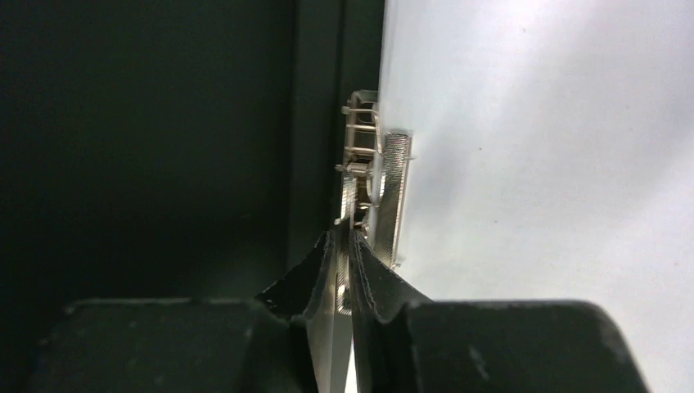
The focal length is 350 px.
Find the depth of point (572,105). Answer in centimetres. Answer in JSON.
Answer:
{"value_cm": 14.3}
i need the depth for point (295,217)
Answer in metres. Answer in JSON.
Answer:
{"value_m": 0.161}
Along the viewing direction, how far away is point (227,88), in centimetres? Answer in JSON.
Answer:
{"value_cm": 15.4}
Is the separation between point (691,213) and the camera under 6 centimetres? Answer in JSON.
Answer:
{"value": false}
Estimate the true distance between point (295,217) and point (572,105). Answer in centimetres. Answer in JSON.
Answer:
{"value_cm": 12.6}
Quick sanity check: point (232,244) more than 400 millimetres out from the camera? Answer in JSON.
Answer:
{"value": false}
